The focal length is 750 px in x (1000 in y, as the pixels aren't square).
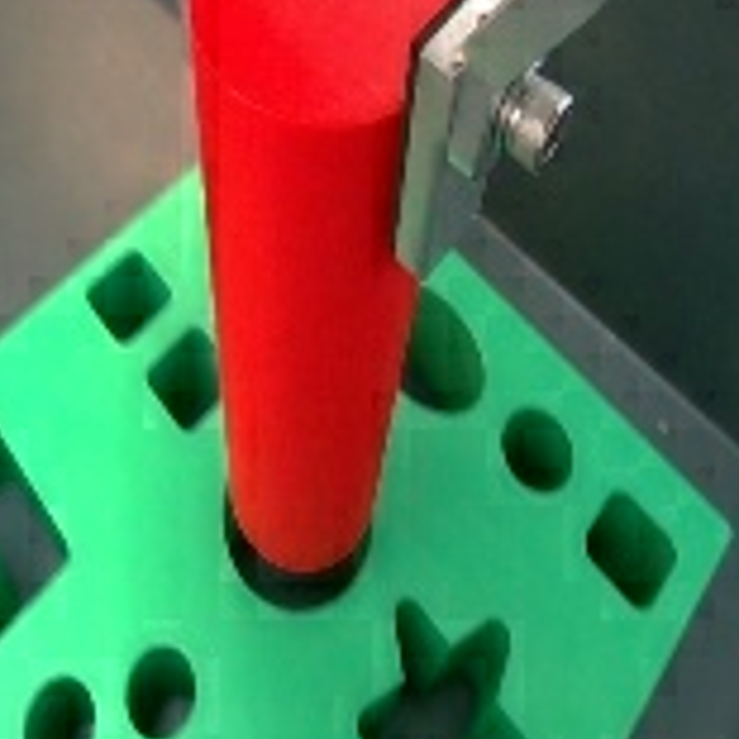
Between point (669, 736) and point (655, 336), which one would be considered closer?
point (669, 736)

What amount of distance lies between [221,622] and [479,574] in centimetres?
8.9

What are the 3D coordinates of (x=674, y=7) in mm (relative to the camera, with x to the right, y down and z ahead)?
(115, -104, 288)

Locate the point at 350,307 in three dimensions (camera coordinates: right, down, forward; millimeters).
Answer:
(-4, -10, 151)

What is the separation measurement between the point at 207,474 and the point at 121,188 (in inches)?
6.45

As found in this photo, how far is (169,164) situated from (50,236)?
0.07 metres

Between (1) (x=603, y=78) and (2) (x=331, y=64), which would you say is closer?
(2) (x=331, y=64)

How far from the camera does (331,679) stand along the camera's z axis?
24.8 centimetres

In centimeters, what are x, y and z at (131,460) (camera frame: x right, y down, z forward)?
(-8.7, 2.5, 26.7)

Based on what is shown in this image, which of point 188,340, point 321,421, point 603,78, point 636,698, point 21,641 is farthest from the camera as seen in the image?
point 603,78

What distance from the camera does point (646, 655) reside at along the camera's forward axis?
0.27 meters

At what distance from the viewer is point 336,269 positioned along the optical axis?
14.2cm

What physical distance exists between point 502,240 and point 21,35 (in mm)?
293

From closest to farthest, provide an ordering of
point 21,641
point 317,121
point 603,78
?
1. point 317,121
2. point 21,641
3. point 603,78

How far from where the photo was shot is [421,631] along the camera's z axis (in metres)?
0.27

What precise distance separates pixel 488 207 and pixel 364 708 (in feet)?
0.71

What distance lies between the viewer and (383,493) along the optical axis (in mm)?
276

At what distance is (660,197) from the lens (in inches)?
13.02

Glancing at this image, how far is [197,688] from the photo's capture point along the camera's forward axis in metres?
0.24

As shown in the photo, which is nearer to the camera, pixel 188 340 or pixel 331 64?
pixel 331 64

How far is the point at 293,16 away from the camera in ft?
0.41

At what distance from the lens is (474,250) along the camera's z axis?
39.1cm

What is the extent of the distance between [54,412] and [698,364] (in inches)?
11.06
